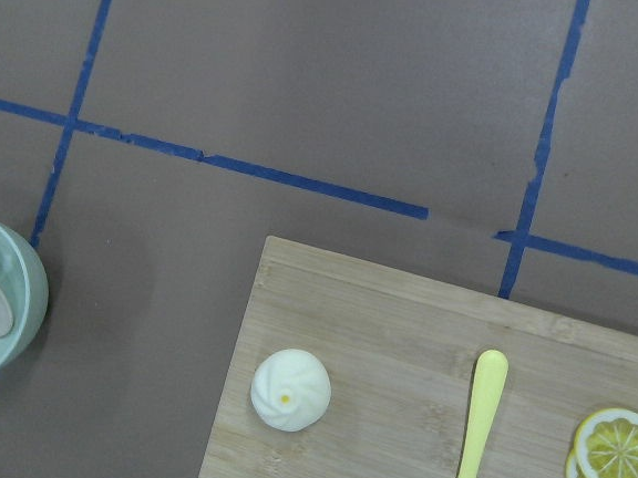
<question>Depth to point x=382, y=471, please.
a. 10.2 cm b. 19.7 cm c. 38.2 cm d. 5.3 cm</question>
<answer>c</answer>
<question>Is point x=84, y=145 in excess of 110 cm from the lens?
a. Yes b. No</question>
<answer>b</answer>
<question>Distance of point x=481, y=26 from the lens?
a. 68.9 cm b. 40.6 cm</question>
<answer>b</answer>
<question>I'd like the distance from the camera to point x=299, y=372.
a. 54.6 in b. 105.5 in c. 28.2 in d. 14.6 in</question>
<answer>d</answer>
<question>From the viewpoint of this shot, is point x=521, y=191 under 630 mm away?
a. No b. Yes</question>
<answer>b</answer>
